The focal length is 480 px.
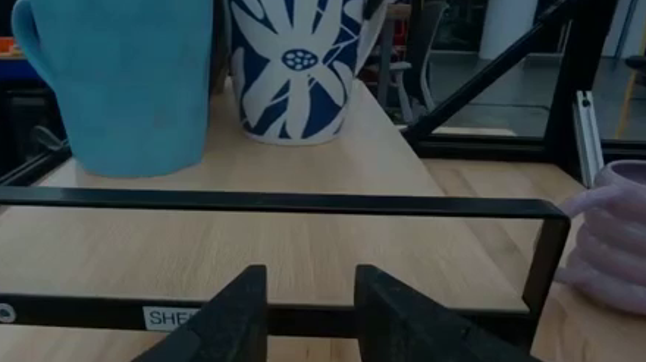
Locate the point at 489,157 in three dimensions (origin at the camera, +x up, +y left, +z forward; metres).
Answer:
(0.034, -0.247, 0.744)

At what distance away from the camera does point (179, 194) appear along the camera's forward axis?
13.3cm

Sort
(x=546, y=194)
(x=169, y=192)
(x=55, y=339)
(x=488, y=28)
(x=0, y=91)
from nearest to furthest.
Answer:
(x=169, y=192) → (x=55, y=339) → (x=546, y=194) → (x=0, y=91) → (x=488, y=28)

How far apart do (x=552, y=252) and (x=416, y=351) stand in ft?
0.28

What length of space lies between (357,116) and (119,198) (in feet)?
0.81

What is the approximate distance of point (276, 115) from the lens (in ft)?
0.91

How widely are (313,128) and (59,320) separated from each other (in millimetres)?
180

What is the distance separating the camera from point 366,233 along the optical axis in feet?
0.59

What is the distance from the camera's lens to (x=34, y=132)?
0.69 m

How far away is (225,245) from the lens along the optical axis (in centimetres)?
16.7

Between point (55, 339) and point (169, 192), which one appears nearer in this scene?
point (169, 192)

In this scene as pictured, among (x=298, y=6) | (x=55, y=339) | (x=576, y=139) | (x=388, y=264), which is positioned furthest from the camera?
(x=576, y=139)

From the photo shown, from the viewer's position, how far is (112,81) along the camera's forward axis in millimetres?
211

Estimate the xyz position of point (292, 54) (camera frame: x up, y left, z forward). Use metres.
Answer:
(0.068, 0.017, 0.261)

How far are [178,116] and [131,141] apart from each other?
2.6 centimetres

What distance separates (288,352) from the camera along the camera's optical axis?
12.68 inches

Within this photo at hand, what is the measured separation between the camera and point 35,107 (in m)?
2.68

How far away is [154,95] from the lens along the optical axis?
222mm

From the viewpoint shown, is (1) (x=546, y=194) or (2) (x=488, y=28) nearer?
(1) (x=546, y=194)

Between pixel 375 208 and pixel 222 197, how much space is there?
43 mm

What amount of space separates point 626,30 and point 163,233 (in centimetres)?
543.0

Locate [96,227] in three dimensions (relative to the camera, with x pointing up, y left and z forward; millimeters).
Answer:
(-18, 86, 171)
